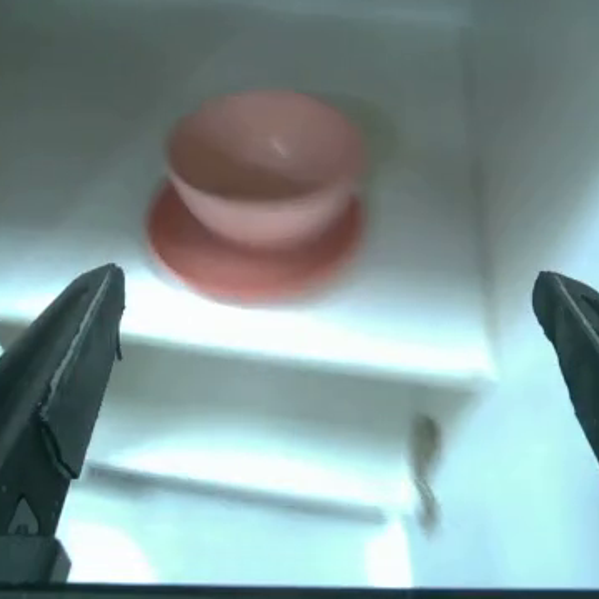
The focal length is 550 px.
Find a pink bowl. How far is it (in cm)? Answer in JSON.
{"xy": [267, 158], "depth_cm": 43.8}
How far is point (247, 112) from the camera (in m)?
0.43
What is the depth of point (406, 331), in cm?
39.0
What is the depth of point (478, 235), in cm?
44.3
